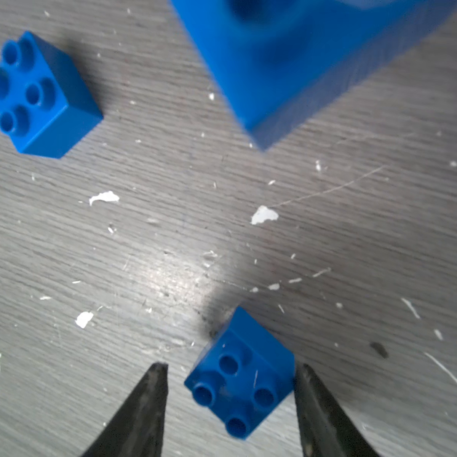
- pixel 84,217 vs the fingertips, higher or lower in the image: higher
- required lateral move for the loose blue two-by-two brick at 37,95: left
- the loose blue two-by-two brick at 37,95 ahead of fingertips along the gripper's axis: 1.8 inches
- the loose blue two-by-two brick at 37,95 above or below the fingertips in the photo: above
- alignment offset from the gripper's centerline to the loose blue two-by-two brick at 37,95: 3.1 inches to the left / 3.4 inches up
